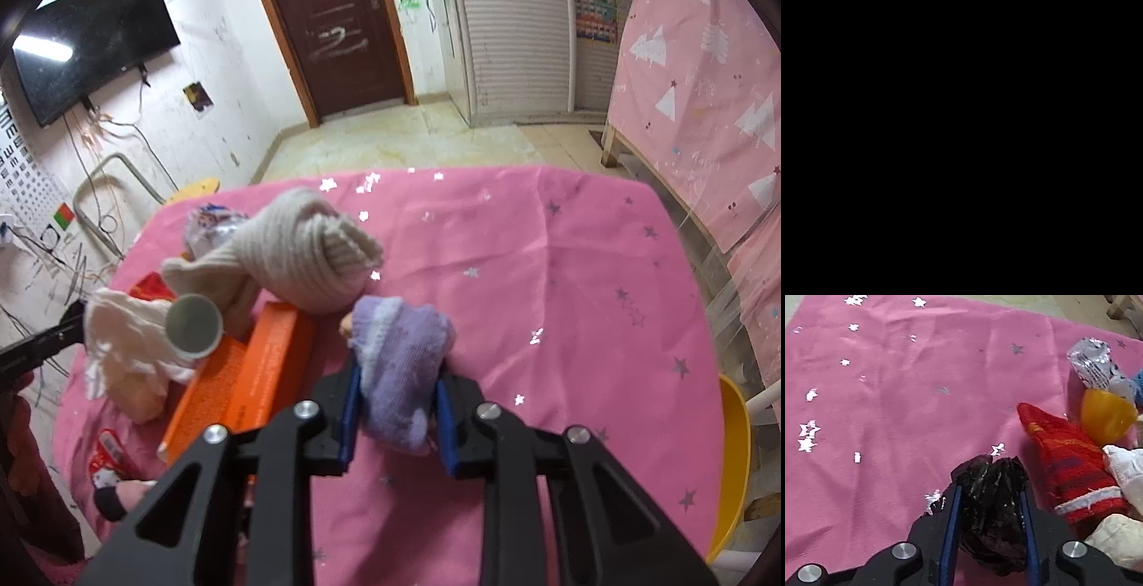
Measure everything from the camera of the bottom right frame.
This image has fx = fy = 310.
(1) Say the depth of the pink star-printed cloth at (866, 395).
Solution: approx. 0.193 m
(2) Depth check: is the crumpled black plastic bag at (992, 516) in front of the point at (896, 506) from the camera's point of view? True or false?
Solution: true
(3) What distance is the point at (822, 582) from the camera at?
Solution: approx. 0.069 m
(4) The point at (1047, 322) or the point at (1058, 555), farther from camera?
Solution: the point at (1047, 322)
